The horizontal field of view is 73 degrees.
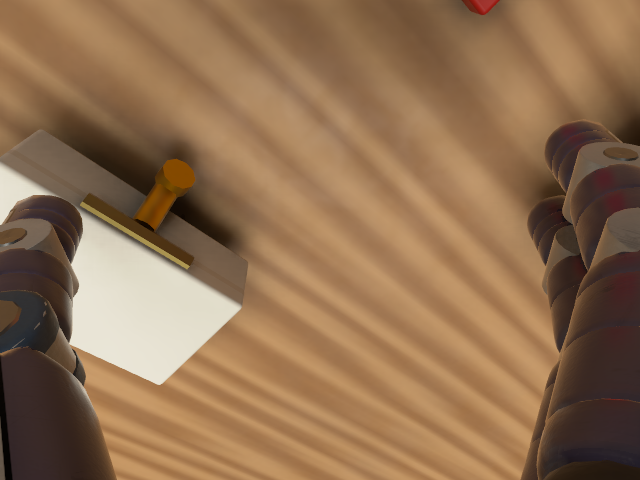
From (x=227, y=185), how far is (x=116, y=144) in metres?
0.050

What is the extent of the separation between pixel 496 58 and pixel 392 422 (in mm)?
247

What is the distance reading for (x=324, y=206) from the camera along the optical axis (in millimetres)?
212

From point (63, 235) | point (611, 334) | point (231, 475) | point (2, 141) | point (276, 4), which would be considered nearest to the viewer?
point (611, 334)

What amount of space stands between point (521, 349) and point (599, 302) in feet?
0.791

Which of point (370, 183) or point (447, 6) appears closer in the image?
point (447, 6)

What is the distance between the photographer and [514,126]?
19.5 cm

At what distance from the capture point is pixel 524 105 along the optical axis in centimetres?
19.0

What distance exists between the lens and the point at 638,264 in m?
0.064

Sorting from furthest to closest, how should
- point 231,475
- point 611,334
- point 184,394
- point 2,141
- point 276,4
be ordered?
point 231,475 → point 184,394 → point 2,141 → point 276,4 → point 611,334

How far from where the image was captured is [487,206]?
21.7cm

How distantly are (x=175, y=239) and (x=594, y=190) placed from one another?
0.147 meters

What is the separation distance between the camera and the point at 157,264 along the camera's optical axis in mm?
166

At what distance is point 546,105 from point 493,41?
0.128 ft

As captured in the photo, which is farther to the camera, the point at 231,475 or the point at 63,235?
the point at 231,475

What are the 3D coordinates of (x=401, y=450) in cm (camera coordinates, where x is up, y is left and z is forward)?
(-16.1, -6.2, 33.4)

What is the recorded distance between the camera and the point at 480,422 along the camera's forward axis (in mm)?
319

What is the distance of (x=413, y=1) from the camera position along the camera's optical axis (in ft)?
0.542

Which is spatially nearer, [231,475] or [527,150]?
[527,150]

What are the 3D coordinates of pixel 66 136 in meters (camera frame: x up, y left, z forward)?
(0.044, 0.109, 0.187)

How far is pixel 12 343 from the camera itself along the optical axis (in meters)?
0.072

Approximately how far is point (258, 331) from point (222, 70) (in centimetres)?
14.7

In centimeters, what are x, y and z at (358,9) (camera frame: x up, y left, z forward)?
(8.8, -1.5, 16.6)
